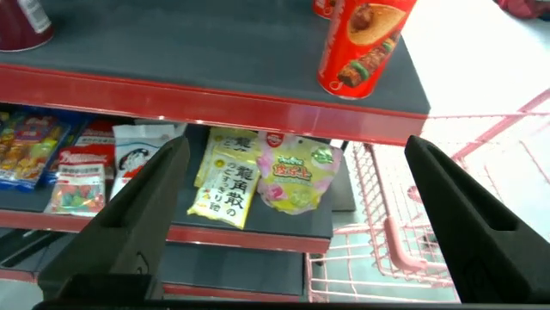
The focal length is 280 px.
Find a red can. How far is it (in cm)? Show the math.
Location: (367, 21)
Opposite edges: (330, 27), (390, 54)
Apparent size = sqrt((390 - 330)**2 + (54 - 27)**2) = 66 px
Real size ~ 6.1 cm
Depth = focal length * real size / apparent size = 280 * 6.1 / 66 = 25.9 cm
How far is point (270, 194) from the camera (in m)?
0.632
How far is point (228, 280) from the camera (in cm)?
93.8
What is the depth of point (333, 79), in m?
0.290
